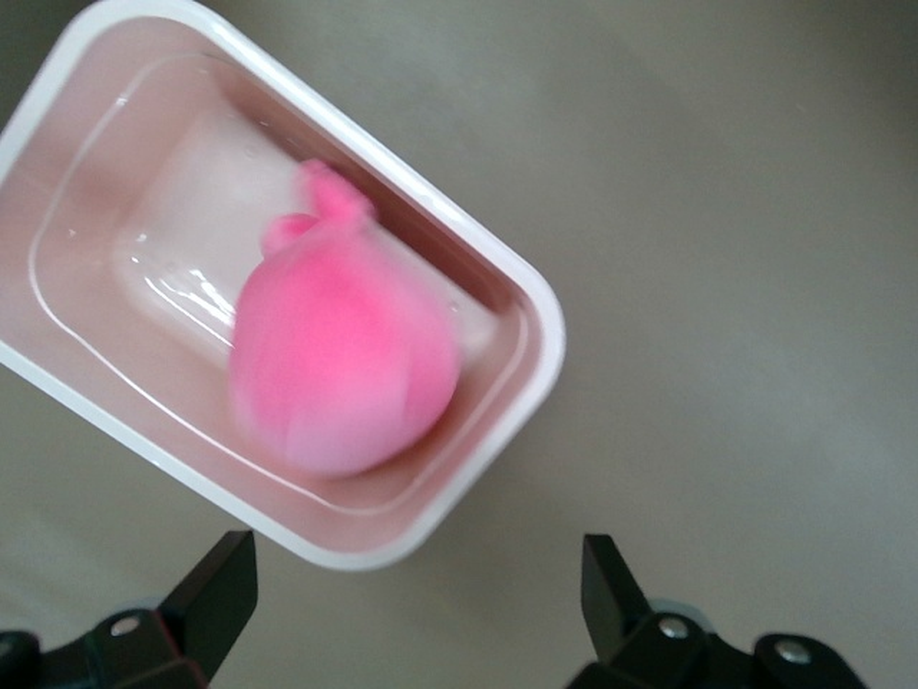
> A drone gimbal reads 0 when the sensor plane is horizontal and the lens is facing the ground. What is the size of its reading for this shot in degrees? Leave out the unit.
12
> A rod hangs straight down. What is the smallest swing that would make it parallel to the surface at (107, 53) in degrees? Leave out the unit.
6
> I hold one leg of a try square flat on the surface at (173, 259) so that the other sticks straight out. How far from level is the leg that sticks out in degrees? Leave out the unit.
89
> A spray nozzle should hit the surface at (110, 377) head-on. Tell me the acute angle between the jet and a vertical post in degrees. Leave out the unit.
89
